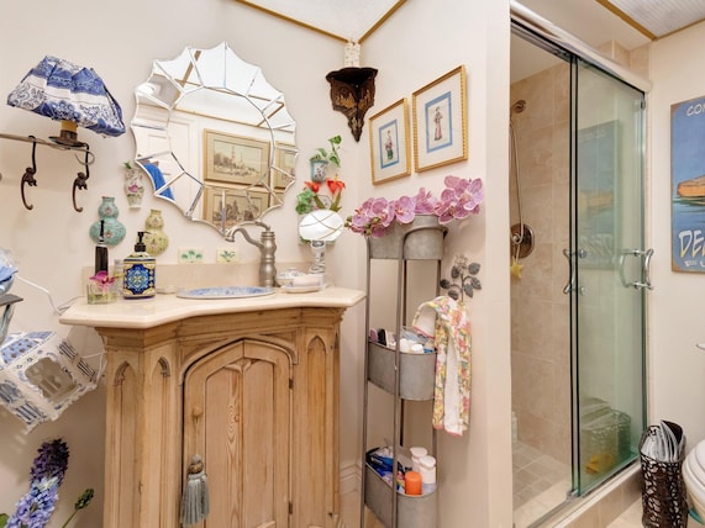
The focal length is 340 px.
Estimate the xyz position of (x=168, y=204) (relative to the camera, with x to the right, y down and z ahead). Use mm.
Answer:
(-713, -233, 1360)

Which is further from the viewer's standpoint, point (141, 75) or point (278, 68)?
point (278, 68)

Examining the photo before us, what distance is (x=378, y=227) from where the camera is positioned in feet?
4.14

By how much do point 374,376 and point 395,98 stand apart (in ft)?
3.96

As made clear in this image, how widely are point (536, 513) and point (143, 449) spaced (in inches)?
58.4

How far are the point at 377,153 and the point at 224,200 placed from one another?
0.73m

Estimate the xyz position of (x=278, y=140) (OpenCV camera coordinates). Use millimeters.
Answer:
(-336, -567, 1580)

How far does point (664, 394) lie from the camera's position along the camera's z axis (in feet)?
5.54

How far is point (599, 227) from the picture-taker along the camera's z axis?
1.60m

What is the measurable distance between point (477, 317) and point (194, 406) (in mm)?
935

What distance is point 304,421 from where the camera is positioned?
1.22 m

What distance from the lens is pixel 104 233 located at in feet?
4.05

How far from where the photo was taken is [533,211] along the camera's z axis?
1984mm

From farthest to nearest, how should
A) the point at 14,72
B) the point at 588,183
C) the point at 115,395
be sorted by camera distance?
1. the point at 588,183
2. the point at 14,72
3. the point at 115,395

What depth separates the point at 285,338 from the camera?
1.20m

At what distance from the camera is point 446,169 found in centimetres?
128

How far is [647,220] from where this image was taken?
1729 mm

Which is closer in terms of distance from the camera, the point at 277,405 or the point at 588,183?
the point at 277,405

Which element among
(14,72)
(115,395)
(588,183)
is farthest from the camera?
(588,183)

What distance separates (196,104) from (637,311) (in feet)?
7.61

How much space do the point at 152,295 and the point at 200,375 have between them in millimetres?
309

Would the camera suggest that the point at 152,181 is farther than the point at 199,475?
Yes

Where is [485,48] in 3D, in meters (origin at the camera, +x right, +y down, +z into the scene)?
(0.44, -0.71, 1.12)
